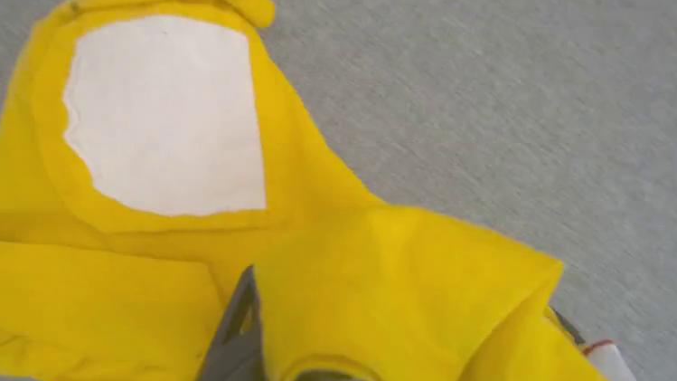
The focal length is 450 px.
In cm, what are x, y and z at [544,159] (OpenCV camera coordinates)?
(8.0, -1.1, 19.3)

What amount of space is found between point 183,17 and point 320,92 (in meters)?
0.06

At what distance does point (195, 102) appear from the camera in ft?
0.48

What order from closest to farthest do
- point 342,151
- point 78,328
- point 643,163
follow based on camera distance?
point 78,328, point 342,151, point 643,163

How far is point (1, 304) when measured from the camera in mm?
127

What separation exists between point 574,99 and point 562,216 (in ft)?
0.16

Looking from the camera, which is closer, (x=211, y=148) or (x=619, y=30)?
(x=211, y=148)

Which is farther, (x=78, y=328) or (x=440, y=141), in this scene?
(x=440, y=141)

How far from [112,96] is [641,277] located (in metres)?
0.21

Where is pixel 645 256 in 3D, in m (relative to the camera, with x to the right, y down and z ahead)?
(0.122, 0.027, 0.196)

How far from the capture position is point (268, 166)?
15.5 cm

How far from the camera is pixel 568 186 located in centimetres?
19.4

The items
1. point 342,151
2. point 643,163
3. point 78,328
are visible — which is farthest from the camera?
point 643,163

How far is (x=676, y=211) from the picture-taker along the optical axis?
0.20m

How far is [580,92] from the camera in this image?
201 millimetres

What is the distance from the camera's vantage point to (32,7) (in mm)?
165

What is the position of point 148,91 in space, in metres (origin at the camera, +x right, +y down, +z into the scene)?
(-0.062, -0.033, 0.142)

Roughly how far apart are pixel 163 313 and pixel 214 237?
3.1 centimetres

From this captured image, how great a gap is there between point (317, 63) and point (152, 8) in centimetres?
6.5

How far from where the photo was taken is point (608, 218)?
0.641 feet

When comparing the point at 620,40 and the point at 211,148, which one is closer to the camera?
the point at 211,148

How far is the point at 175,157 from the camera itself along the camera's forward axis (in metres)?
0.14
